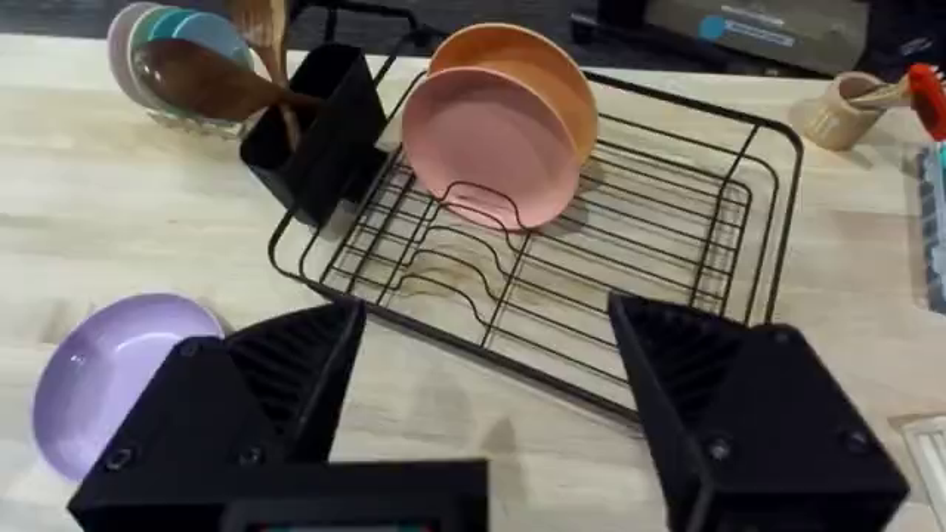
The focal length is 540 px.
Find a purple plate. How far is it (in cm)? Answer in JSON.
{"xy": [110, 355], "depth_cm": 52.5}
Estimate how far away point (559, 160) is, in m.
0.49
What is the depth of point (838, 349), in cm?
49.1
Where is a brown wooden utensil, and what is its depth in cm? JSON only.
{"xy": [188, 74], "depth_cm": 38.3}
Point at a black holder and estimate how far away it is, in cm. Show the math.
Location: (320, 175)
Endpoints: (280, 199), (372, 76)
Apparent size = √((372 - 280)² + (199 - 76)²) = 154 px
Real size ≈ 15.1 cm
Distance from the camera = focal length × real size / apparent size = 540 × 15.1 / 154 = 52.9 cm
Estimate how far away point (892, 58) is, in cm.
180.3
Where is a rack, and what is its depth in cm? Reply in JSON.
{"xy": [668, 234], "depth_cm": 55.3}
